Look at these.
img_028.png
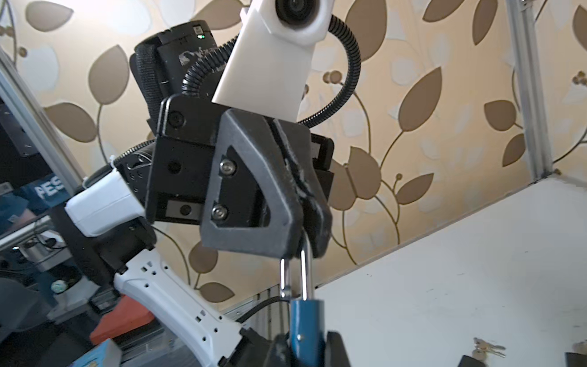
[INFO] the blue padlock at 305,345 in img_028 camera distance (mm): 84
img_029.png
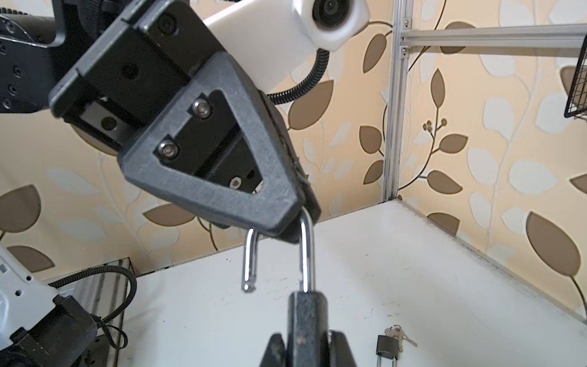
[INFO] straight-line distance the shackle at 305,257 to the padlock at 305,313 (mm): 15
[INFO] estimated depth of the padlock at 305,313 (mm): 88
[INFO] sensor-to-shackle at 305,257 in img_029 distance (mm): 94
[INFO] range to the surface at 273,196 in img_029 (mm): 100
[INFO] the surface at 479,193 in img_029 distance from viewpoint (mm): 651
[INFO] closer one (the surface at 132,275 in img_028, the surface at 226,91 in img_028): surface at 226,91 in img_028
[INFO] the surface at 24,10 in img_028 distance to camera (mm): 586
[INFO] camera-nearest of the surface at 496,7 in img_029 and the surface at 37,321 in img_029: surface at 37,321 in img_029
